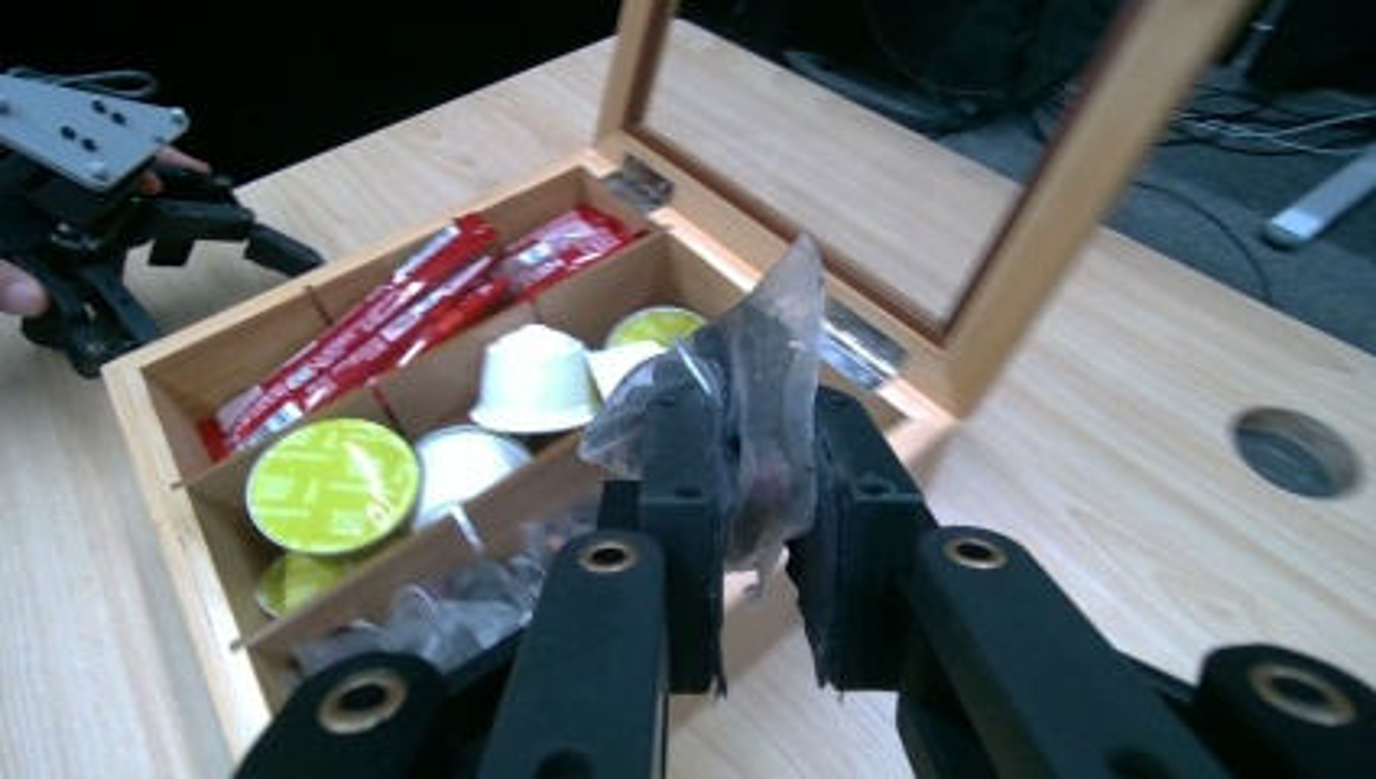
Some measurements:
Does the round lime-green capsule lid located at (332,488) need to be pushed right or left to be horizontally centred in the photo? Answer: right
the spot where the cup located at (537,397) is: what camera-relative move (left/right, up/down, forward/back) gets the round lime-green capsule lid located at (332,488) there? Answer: 6.4cm right; 3.0cm up; 2.5cm forward
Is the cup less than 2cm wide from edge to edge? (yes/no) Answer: no
